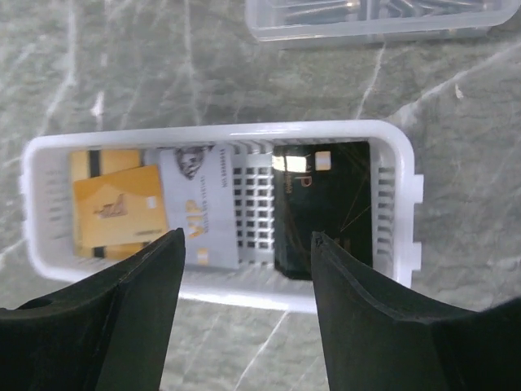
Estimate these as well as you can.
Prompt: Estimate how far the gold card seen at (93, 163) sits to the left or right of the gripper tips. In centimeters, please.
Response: It's 12.3 centimeters to the left.

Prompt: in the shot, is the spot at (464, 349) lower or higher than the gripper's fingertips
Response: In the shot, the spot at (464, 349) appears lower than the gripper's fingertips.

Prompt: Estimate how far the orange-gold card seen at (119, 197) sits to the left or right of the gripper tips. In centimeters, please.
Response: It's 10.0 centimeters to the left.

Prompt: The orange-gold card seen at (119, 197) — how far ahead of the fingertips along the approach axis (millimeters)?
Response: Roughly 87 millimeters.

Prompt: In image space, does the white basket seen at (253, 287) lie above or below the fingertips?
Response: In the photo, the white basket seen at (253, 287) is below the fingertips.

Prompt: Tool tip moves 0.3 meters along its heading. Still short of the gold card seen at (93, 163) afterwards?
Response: no

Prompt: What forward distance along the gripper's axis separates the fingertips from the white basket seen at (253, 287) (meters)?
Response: That'd be 0.016 meters.

